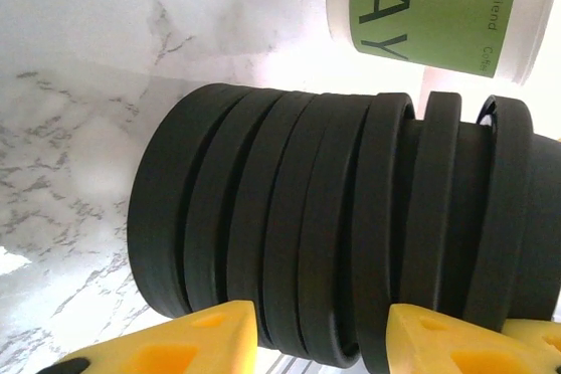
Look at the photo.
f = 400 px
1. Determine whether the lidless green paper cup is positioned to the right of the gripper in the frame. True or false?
True
